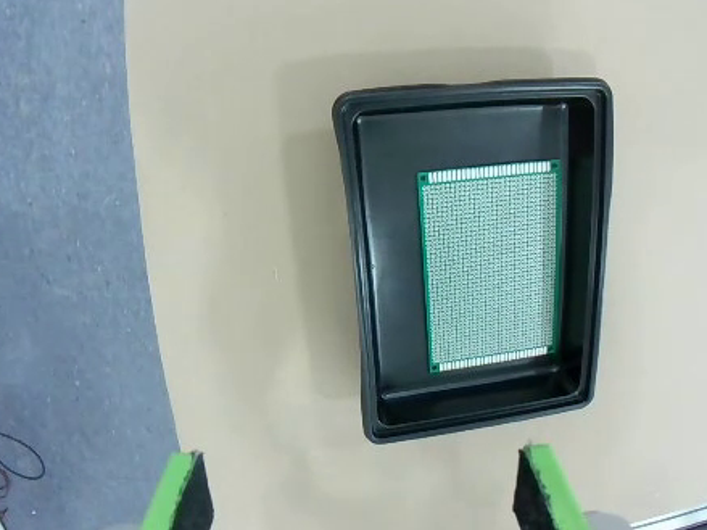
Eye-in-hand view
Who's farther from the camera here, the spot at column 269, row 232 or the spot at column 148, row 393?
the spot at column 148, row 393
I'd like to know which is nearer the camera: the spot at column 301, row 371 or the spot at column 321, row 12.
the spot at column 321, row 12
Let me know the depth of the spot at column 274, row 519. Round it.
about 37 cm
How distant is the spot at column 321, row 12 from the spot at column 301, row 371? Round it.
about 20 cm
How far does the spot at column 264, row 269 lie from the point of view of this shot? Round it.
about 31 cm
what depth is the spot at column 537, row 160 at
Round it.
about 30 cm
